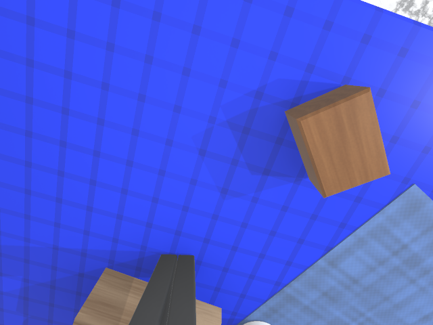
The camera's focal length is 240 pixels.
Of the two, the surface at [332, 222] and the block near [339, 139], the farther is the surface at [332, 222].
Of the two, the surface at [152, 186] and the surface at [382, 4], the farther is the surface at [382, 4].
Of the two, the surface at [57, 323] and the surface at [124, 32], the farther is the surface at [57, 323].
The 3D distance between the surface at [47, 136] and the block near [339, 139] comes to 12.6 centimetres.
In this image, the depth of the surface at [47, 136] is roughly 11.0 centimetres.
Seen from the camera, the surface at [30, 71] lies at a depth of 10.0 centimetres.
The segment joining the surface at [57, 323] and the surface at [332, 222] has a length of 18.4 centimetres.
